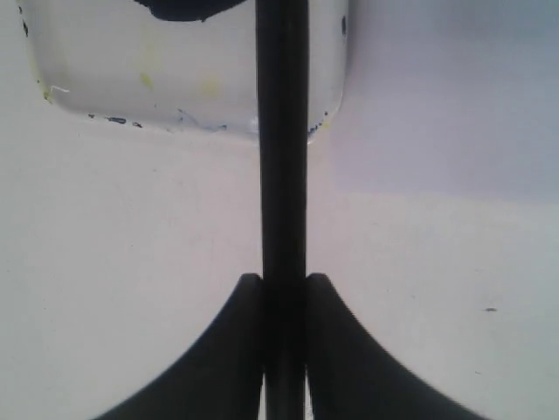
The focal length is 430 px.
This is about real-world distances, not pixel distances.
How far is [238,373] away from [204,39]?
0.18 meters

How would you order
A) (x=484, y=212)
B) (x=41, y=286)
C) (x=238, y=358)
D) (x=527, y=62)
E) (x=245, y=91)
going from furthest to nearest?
(x=41, y=286) > (x=245, y=91) > (x=484, y=212) > (x=527, y=62) > (x=238, y=358)

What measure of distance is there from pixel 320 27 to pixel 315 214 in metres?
0.09

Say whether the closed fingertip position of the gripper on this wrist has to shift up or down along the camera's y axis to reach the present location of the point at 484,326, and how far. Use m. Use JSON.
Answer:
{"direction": "down", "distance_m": 0.034}

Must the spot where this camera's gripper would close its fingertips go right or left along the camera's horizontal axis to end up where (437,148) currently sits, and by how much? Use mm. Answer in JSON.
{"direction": "right", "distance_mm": 66}

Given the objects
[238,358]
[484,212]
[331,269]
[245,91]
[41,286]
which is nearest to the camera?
[238,358]

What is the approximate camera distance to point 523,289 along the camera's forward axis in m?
0.19

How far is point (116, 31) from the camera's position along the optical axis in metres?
0.24

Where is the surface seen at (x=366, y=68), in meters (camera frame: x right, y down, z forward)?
(0.038, -0.052, 0.186)

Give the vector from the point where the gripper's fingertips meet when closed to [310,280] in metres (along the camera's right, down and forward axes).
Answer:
(0.006, -0.009, -0.011)

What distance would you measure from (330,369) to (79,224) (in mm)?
298

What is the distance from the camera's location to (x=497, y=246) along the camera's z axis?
0.19 m

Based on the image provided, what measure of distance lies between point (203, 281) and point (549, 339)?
19.6 centimetres

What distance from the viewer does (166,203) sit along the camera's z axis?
27.5 cm

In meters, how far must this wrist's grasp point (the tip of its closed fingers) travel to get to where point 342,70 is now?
0.11

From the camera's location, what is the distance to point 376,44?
0.18 meters

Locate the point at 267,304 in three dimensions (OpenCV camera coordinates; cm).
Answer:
(-0.3, 2.7, 10.3)

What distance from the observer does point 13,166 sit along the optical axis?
1.098 feet

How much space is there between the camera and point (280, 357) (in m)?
0.10

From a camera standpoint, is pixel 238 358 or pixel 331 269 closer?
pixel 238 358

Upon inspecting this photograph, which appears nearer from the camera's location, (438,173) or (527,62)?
(527,62)

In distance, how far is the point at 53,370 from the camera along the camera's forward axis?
1.473 ft

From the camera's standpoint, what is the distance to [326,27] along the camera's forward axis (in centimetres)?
18.0

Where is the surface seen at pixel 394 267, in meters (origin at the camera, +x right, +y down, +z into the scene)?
(0.059, 0.039, 0.218)

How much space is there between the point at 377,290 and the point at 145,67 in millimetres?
174

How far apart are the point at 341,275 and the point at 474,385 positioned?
86 mm

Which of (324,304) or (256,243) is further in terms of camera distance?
(256,243)
